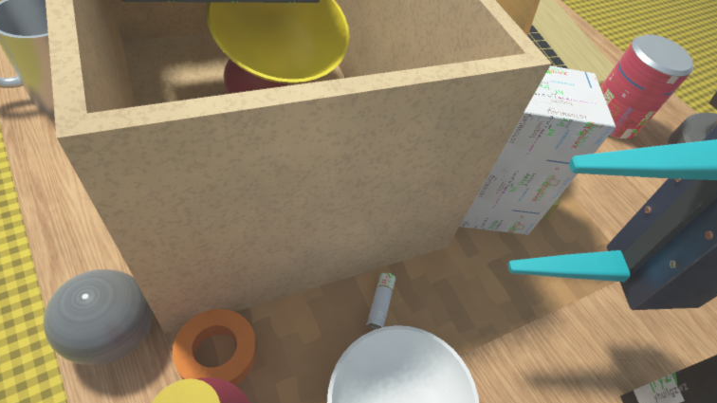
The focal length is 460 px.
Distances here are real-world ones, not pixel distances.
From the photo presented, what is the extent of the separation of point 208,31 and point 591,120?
18.16 inches

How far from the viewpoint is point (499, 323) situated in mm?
412

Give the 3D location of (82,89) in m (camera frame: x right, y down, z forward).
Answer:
(-0.121, -0.049, 0.212)

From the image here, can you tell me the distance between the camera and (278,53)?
476mm

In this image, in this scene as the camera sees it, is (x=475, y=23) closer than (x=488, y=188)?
Yes

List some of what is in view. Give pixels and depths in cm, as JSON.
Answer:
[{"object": "can", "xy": [644, 82], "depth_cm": 52.0}, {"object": "bowl", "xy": [281, 37], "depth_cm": 48.4}]

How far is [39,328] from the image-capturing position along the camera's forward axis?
105.9 cm

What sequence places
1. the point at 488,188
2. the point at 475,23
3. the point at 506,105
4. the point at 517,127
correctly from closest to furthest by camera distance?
the point at 506,105, the point at 475,23, the point at 517,127, the point at 488,188

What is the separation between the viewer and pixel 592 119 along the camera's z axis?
0.350 metres

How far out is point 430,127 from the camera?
0.283 m

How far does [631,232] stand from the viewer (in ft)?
1.023

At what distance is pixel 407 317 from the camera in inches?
15.91

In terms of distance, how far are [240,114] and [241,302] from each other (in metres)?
0.203

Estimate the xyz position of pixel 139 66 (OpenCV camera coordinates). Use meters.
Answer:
(-0.245, -0.151, 0.538)

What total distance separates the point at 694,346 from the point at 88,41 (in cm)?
54.6

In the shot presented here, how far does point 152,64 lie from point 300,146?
1.228 ft

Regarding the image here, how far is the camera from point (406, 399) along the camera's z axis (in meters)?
0.359

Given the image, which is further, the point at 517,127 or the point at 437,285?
the point at 437,285
